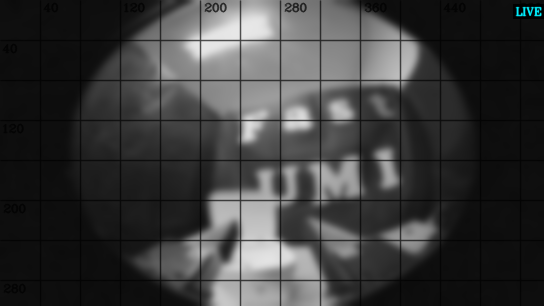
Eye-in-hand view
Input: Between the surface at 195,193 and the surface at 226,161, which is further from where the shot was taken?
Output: the surface at 226,161
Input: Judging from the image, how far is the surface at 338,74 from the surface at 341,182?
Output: around 80.5 inches
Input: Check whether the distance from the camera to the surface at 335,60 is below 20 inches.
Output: no
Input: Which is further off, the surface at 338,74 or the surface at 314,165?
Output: the surface at 338,74
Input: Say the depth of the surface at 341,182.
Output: around 28.0 inches
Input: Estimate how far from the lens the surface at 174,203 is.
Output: around 22.2 inches
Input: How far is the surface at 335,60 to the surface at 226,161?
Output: around 85.7 inches
